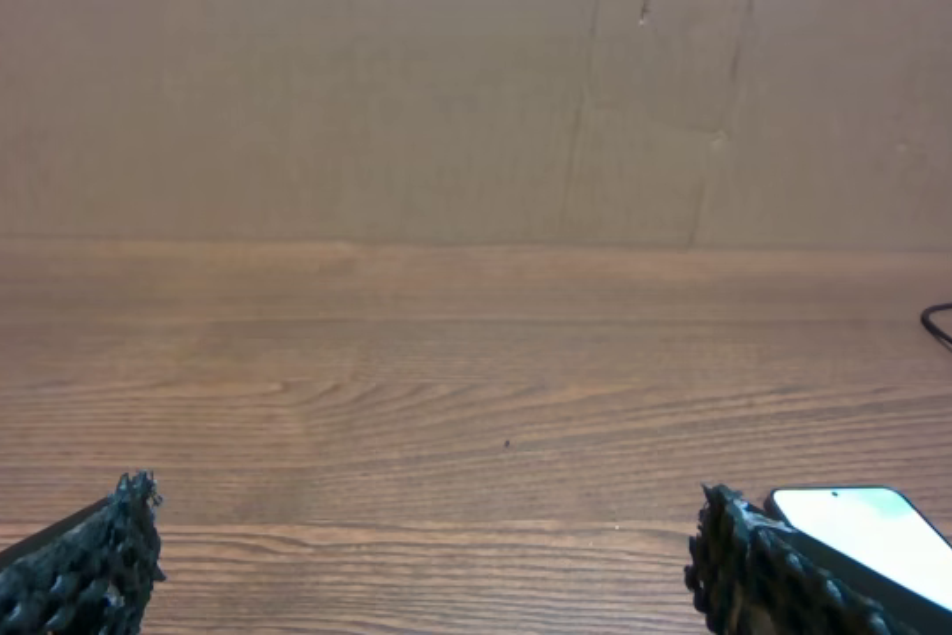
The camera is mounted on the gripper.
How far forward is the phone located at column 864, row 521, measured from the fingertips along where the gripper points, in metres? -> ~0.150 m
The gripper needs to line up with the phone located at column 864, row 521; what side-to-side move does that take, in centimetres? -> right: 22.7 cm
